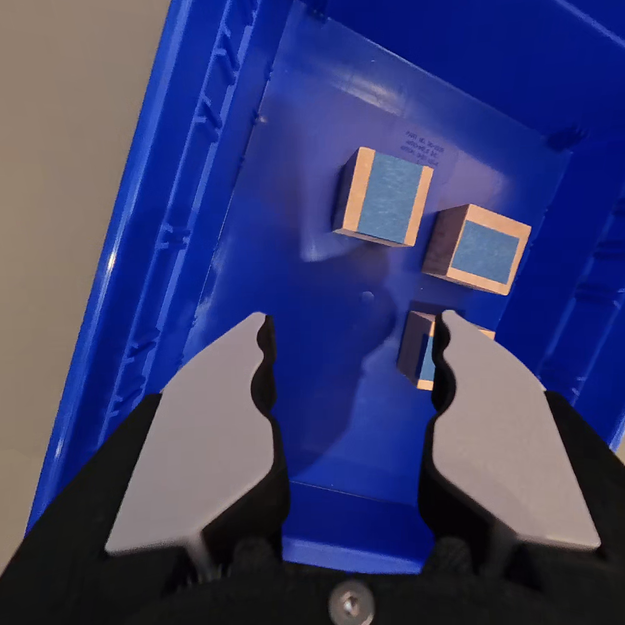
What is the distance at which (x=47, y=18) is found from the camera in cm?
20.8

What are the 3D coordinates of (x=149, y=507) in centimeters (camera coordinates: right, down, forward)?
(-2.7, 3.4, 6.9)

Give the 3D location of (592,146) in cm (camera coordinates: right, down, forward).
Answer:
(16.7, -9.8, 21.6)

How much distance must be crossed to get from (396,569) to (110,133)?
285 millimetres

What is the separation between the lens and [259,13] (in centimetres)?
16.8

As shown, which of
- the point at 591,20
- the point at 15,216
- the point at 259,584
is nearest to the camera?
the point at 259,584

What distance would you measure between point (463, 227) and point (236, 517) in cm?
17.7

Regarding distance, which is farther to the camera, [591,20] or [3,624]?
[591,20]

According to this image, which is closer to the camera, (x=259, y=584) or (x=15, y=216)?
(x=259, y=584)

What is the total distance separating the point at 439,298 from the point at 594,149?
0.405 feet

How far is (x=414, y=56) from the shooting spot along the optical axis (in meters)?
0.212

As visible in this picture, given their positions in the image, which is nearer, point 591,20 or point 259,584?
point 259,584

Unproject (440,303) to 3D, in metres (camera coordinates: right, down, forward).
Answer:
(0.084, -0.005, 0.241)

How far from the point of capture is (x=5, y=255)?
0.730ft

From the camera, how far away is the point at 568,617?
4.3 centimetres

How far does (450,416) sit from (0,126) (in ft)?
0.816

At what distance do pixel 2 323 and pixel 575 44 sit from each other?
0.309 metres

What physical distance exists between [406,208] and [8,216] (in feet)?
0.659

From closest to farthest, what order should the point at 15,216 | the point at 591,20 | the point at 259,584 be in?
the point at 259,584, the point at 591,20, the point at 15,216

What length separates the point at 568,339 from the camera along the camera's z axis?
0.190 m

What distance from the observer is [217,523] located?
0.065 meters

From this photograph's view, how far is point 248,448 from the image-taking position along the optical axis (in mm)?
78

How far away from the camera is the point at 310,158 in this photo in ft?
0.728
